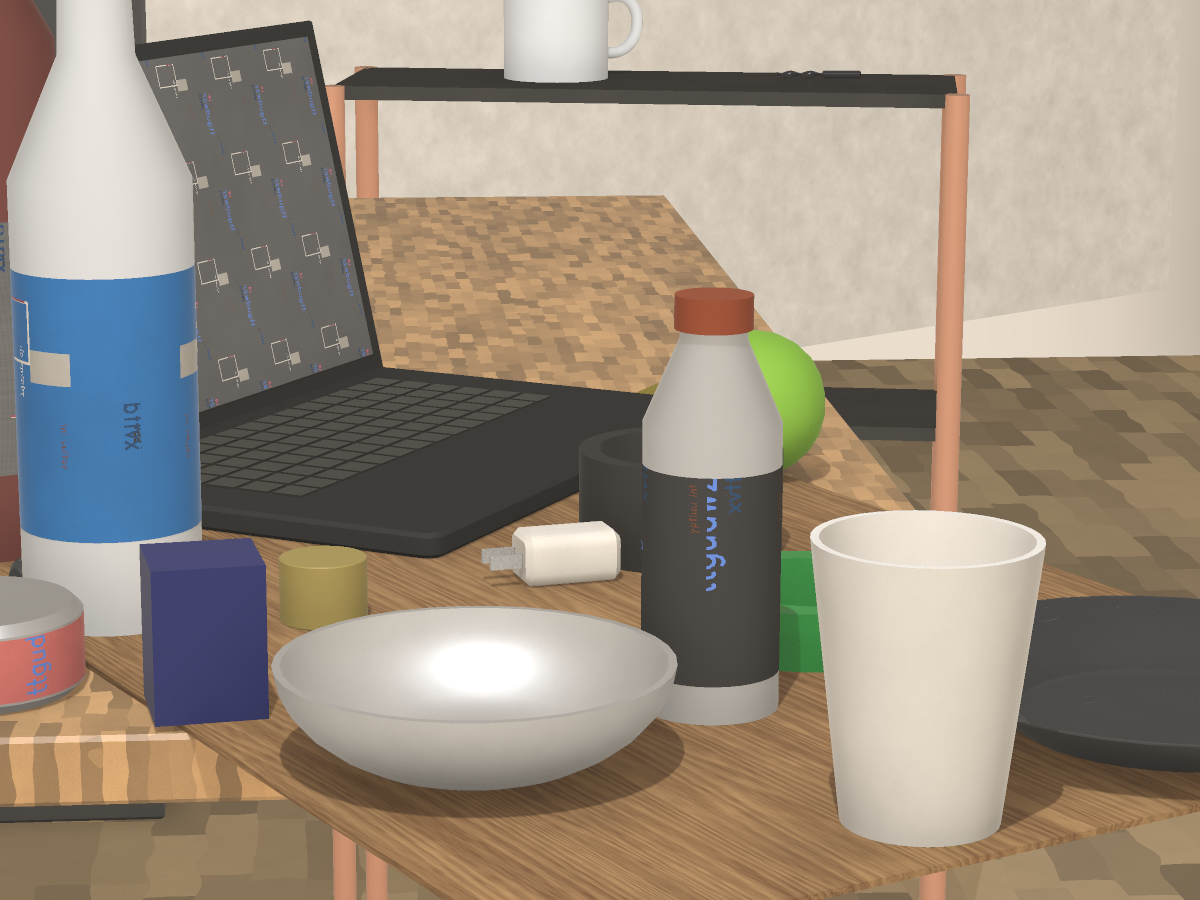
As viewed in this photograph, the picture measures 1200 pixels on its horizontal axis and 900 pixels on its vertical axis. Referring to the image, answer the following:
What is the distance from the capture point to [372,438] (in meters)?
1.564

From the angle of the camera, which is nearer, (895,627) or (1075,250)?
(895,627)

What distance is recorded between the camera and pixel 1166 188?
6719 mm

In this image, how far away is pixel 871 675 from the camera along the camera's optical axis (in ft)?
3.277

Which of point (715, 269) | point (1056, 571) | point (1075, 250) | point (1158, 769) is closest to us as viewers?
point (1158, 769)

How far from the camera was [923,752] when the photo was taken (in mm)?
1001

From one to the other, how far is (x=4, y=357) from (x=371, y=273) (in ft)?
2.711

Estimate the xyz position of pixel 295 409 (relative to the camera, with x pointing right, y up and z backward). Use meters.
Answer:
(-0.165, 0.022, -1.634)

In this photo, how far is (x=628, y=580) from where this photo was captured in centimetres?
134.3

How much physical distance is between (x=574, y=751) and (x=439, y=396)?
2.134ft

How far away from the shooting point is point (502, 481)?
147.5 cm

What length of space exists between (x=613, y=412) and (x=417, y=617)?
1.622ft

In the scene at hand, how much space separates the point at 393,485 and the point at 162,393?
24.2cm

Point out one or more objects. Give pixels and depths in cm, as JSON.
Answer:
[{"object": "cylinder", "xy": [322, 586], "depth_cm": 125.8}, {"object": "bottle", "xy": [714, 515], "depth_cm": 112.2}]

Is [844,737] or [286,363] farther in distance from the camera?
[286,363]

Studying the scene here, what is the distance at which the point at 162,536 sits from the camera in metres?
1.254

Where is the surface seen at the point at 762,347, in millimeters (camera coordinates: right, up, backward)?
(81, 51, -1512)

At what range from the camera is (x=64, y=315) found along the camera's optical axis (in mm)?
1225
